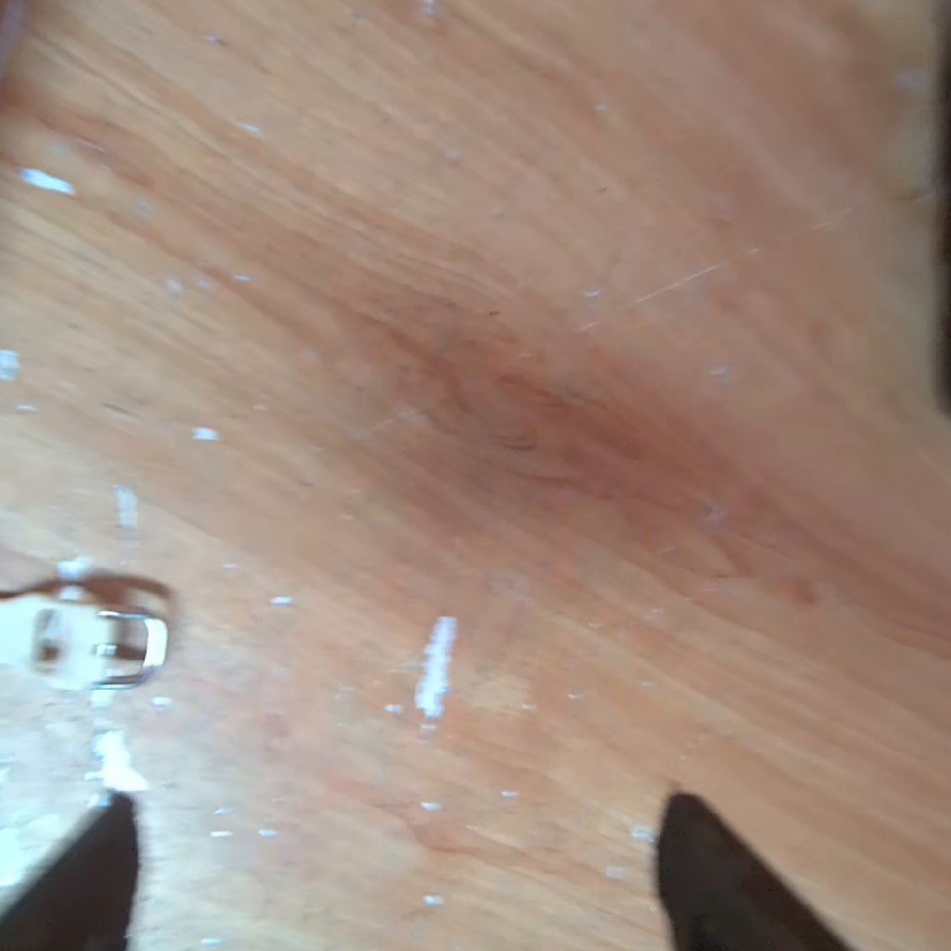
<question>Looking down the gripper's axis, how far ahead of the tips is the cream strap? Use a full sentence.</question>
<answer>Only counting the approach direction, the cream strap is forward of the fingertip plane by 2.7 inches.</answer>
<question>For the cream strap, what's the left/right correction for the gripper? Use a full sentence.</question>
<answer>Measured sideways from the fingers, the position of the cream strap is 3.5 inches to the left.</answer>
